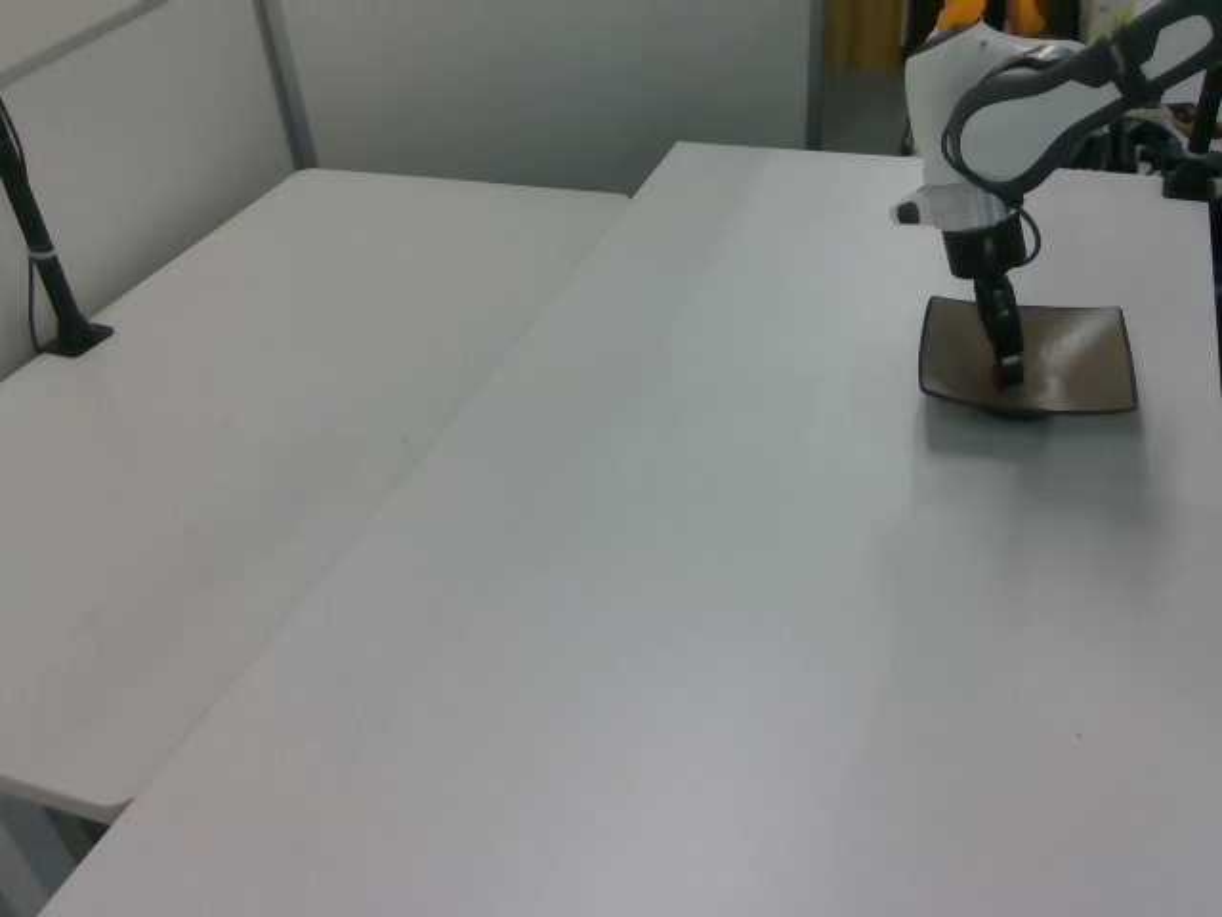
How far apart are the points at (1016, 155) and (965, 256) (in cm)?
18.7
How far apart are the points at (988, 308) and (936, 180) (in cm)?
14.5
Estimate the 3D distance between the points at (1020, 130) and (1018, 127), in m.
0.004
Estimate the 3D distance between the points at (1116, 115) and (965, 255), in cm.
23.8
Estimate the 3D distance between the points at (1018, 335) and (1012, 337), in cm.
0.6
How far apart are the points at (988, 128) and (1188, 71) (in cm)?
15.4
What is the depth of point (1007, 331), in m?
1.159
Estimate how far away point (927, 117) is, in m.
1.101
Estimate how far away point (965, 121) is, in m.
1.000
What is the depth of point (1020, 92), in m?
0.965
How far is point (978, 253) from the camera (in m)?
1.148
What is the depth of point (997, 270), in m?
1.152
